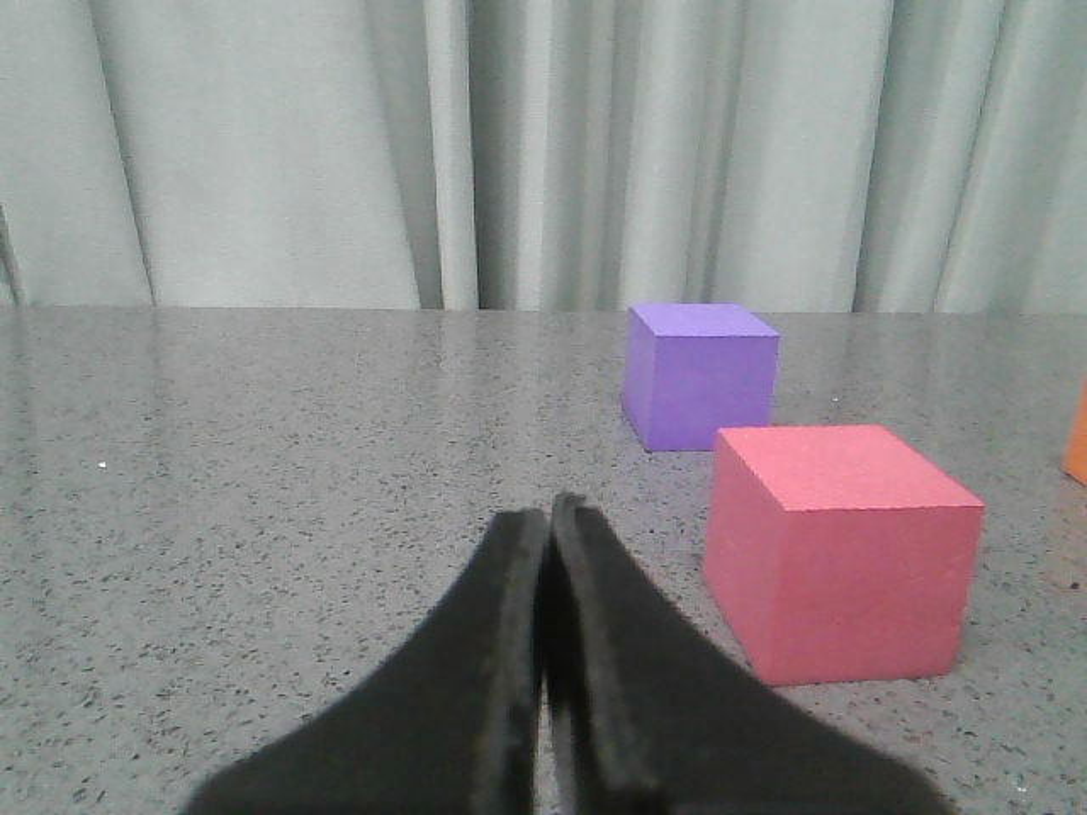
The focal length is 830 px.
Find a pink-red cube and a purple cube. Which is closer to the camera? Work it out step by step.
Pink-red cube: pixel (843, 539), depth ≈ 23.5 cm
Purple cube: pixel (700, 357), depth ≈ 39.2 cm
Depths: 23.5 < 39.2
Closer to the camera: pink-red cube
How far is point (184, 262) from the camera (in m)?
0.625
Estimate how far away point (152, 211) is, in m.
0.613
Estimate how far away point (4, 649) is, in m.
0.253
